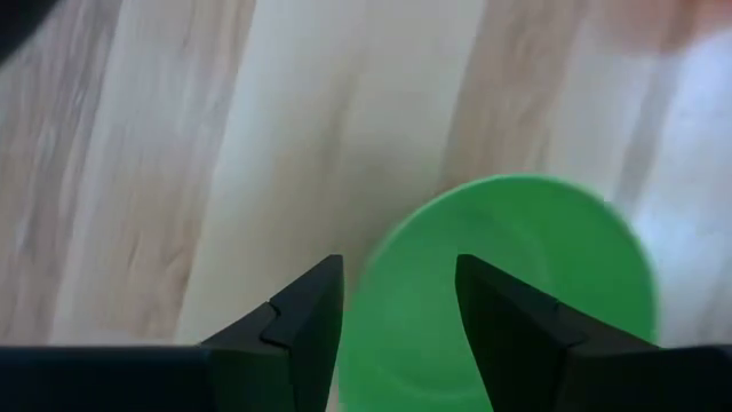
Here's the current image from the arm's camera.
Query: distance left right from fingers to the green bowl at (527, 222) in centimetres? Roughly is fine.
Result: right 6
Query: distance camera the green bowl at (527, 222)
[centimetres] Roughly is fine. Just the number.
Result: 15
